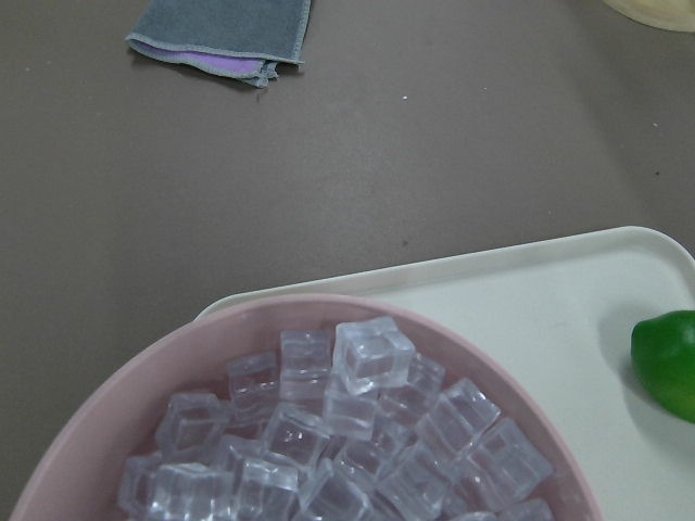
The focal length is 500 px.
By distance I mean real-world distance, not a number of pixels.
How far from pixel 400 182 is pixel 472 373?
6.89 inches

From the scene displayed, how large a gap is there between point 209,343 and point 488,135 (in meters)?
0.252

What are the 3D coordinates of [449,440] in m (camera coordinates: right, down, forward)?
(0.038, 0.069, 0.192)

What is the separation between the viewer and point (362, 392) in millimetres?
185

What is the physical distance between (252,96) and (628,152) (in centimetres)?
27.3

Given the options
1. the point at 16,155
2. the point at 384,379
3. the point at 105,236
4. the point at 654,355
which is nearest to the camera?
the point at 384,379

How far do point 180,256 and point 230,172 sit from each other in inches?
2.72

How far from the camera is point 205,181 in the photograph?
34.0 cm

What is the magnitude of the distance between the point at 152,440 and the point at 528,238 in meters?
0.244

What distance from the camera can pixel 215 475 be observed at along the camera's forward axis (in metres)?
0.198

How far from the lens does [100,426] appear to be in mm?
185

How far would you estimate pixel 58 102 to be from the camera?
1.210 feet

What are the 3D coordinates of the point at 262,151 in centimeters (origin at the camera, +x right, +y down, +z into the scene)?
(-6.1, -7.5, 35.1)

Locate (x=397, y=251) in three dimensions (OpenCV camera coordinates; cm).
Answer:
(3.1, -0.5, 31.9)

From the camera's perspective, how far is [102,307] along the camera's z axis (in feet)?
0.987

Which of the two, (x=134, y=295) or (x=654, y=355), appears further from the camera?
(x=134, y=295)

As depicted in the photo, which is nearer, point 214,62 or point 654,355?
point 654,355

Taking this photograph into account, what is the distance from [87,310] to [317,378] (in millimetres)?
172

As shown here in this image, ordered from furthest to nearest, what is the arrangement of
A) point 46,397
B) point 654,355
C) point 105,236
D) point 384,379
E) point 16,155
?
point 16,155
point 105,236
point 46,397
point 654,355
point 384,379

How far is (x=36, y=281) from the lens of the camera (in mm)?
308

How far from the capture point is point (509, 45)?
0.397 metres

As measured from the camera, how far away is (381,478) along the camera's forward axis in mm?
198

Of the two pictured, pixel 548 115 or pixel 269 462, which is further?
pixel 548 115
